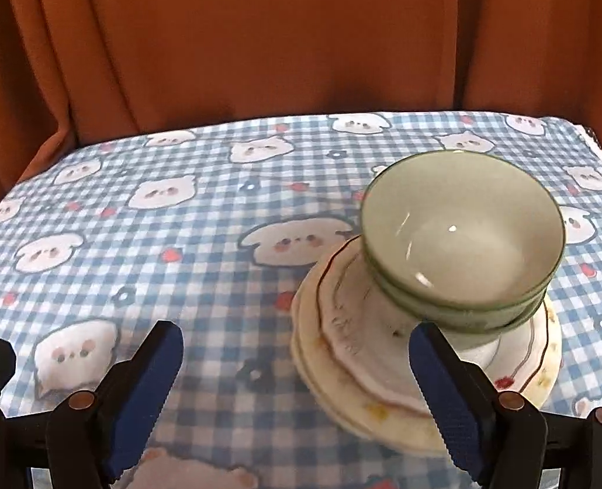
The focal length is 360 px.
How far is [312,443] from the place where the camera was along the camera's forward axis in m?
0.217

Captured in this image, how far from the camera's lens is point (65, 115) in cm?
52.3

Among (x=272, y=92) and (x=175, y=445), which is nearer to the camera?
(x=175, y=445)

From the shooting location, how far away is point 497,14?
1.517ft

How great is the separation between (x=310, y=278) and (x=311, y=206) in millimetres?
154

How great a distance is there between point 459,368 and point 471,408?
0.052 feet

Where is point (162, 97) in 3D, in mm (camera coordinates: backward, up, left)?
(-566, 259, 244)

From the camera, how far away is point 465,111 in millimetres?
585

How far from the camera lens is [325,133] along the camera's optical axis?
562mm

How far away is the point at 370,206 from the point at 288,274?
0.144m

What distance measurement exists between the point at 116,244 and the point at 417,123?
502 millimetres

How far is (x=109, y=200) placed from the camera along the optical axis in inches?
17.95

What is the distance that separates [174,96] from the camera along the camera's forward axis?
56.7 cm

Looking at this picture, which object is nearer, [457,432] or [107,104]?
[457,432]

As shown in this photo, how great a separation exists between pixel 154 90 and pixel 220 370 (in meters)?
0.508

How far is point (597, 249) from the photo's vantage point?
0.328 metres

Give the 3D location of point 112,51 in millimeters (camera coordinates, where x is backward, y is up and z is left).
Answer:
(-487, 326, 320)

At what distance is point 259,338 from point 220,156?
1.074 ft

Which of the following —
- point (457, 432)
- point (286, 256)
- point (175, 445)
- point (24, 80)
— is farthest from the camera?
point (24, 80)

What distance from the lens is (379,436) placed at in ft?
0.600

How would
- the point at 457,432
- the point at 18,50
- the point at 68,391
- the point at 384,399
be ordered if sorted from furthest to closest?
the point at 18,50, the point at 68,391, the point at 384,399, the point at 457,432

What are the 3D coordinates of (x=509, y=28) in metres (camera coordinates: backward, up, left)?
(-0.477, 0.380, -0.376)

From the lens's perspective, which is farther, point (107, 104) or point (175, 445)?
point (107, 104)
